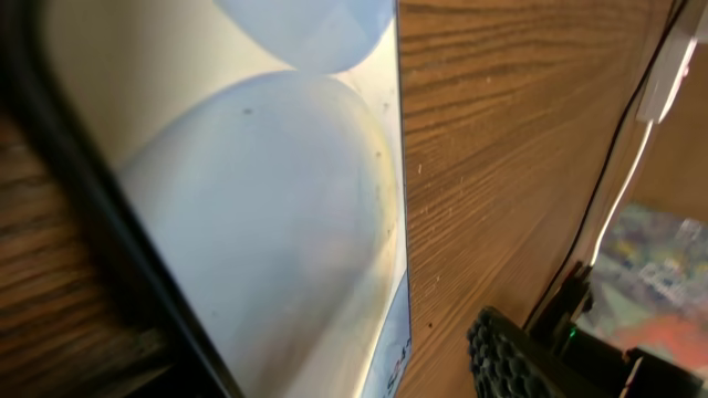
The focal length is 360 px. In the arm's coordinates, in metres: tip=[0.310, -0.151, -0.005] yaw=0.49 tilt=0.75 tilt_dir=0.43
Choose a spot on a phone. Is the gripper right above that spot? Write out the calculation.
Phone: pixel (205, 110)
Going straight down, the gripper lands at: (320, 300)
Offset right in the picture ≈ -0.023 m
Offset up in the picture ≈ 0.059 m
Picture right, in the arm's axes = (cos(yaw), sin(yaw)) = (cos(0.49), sin(0.49)) = (0.882, 0.471)
Picture up, in the arm's axes = (-sin(yaw), cos(yaw)) = (-0.471, 0.882)
Move = offset right × picture right + offset up × picture up = -0.023 × (0.882, 0.471) + 0.059 × (-0.471, 0.882) = (-0.048, 0.041) m
Goal = tip + move = (0.310, -0.151) + (-0.048, 0.041) = (0.262, -0.110) m
Distance to move = √((-0.048)² + 0.041²) = 0.063 m
Lined up (within 0.02 m)? 0.063 ≥ 0.02, so no
